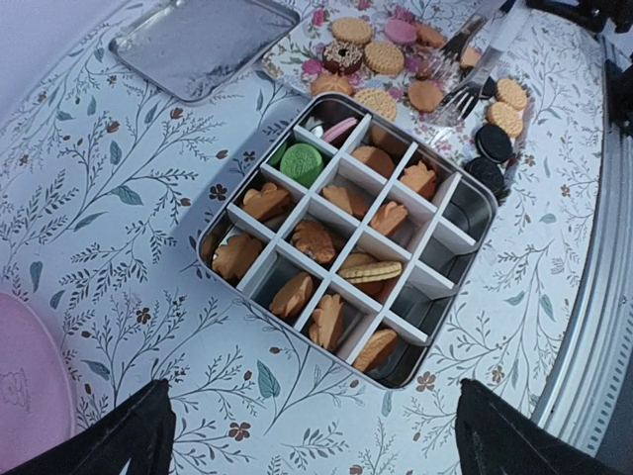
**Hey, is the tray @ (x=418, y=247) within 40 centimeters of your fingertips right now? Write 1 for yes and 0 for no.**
1

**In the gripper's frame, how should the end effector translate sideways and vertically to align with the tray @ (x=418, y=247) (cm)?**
right by 7.7 and down by 2.7

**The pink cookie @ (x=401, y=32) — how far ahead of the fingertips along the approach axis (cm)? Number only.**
37.3

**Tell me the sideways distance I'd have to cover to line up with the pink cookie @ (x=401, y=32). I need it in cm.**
right by 10.8

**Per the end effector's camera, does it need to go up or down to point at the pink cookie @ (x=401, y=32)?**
up

